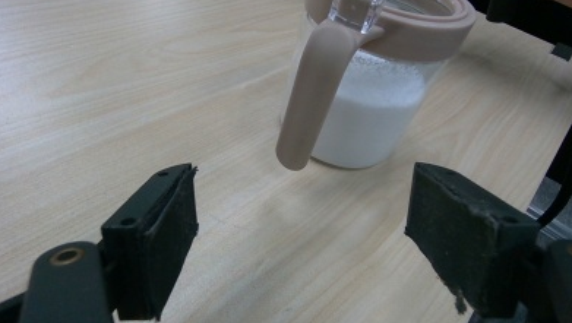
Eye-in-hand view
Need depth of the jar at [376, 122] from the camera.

Approximately 0.168 m.

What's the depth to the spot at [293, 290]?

Approximately 0.138 m.

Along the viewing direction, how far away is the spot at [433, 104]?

Approximately 0.265 m.

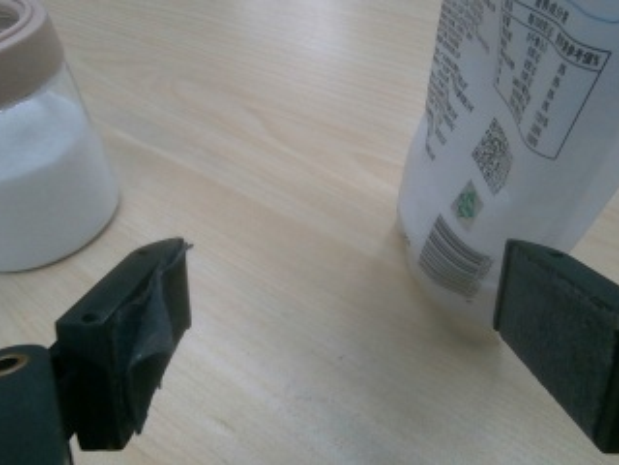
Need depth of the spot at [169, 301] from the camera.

Approximately 0.085 m.

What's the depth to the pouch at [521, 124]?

Approximately 0.112 m.

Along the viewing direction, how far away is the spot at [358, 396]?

Approximately 0.151 m.

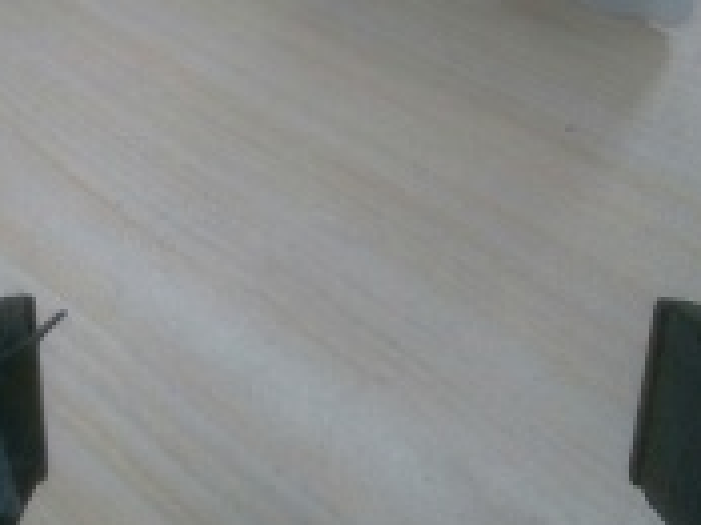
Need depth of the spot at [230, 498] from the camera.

Approximately 0.132 m.

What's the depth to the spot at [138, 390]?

Approximately 0.144 m.

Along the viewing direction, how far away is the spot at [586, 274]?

Approximately 0.152 m.

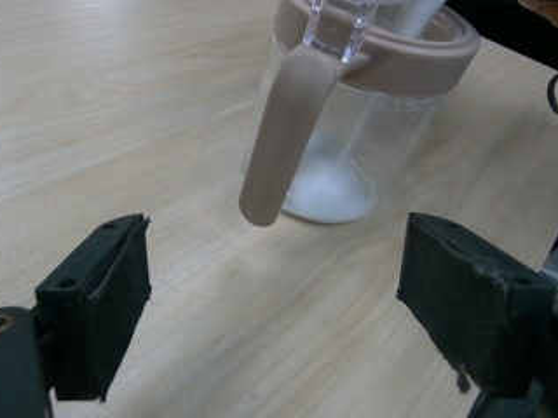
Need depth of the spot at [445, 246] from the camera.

Approximately 0.084 m.

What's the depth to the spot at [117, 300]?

Approximately 0.073 m.

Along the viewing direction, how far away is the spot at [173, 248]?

Approximately 0.162 m.

